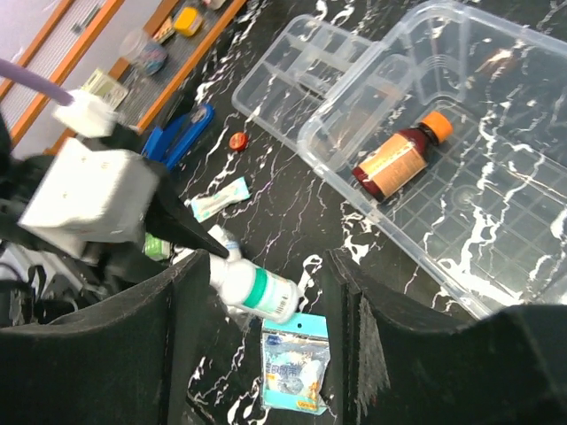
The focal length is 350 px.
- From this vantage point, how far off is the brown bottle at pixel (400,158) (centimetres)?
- 32.7 centimetres
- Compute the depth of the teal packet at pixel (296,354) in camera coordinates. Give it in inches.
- 13.6 inches
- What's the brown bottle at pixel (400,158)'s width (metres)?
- 0.042 metres
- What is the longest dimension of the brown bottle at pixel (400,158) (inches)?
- 3.9 inches
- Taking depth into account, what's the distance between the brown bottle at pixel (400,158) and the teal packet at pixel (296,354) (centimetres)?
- 21.6 centimetres
